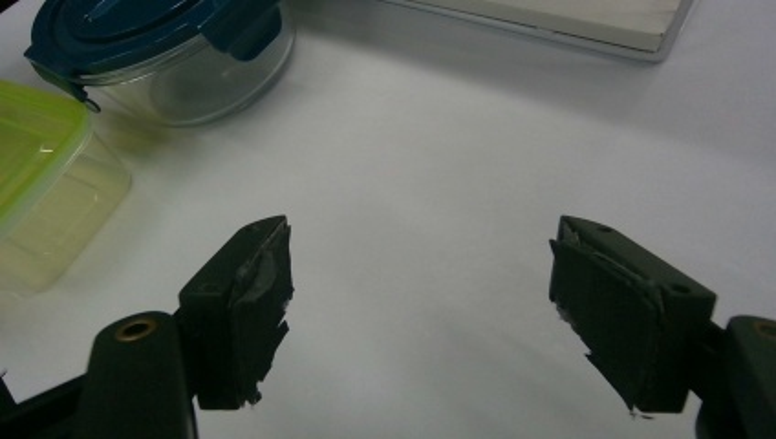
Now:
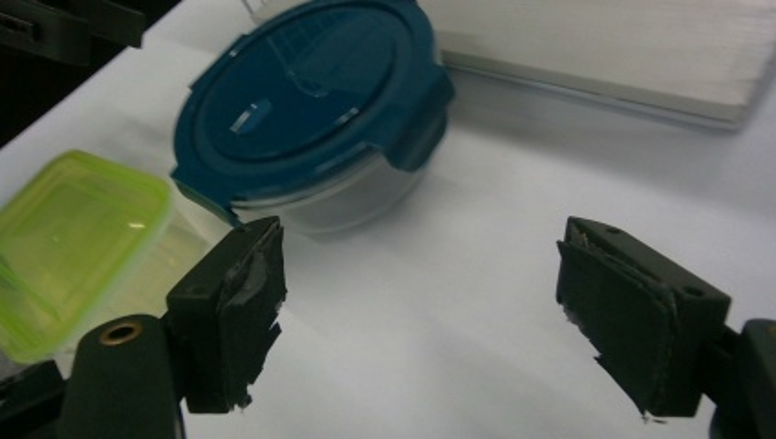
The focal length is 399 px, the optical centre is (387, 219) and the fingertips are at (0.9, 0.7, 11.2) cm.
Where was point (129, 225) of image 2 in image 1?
[35, 150]
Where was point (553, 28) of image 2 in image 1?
out of view
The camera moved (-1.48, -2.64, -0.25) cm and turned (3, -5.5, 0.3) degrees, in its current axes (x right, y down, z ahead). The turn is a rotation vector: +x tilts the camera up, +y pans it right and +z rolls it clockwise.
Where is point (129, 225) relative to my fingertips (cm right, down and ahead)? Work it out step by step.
Match in image 1: (35, 150)
Lens distortion: small
With the camera's turn undone = (35, 150) rotated by (-3, 5.5, -0.3) degrees = (100, 177)
Parallax in y = 177 - 225 = -48 px
Pixels from centre = 177 - 219 = -42 px
Depth = (focal length · move down - pixels from centre · move ahead) / parallax = (399 · (-2.64) - (-42) · (-0.25)) / (-48) = (-1053.36 - 10.5) / (-48) = -1063.86 / (-48) = 22.2 cm
Right of the camera = (x - centre x) · depth / focal length = (129 - 387) · 22.2 / 399 = -14.4 cm
Down from the camera = (y - centre y) · depth / focal length = (225 - 219) · 22.2 / 399 = 0.3 cm
From the fingertips = (right, down, depth) - fingertips = (-14.4, 0.3, 22.2) - (0.9, 0.7, 11.2) = (-15.3, -0.4, 11.0) cm
Between the fingers? no
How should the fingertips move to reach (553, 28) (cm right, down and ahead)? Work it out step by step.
Match in image 1: out of view, so can't triangulate
Estimated depth ≈ 24.1 cm
Right of the camera = (x - centre x) · depth / focal length = (553 - 387) · 24.1 / 399 = 10.0 cm
Down from the camera = (y - centre y) · depth / focal length = (28 - 219) · 24.1 / 399 = -11.5 cm
From the fingertips = (right, down, depth) - fingertips = (10.0, -11.5, 24.1) - (0.9, 0.7, 11.2) = (9.1, -12.2, 12.9) cm
Between the fingers? no
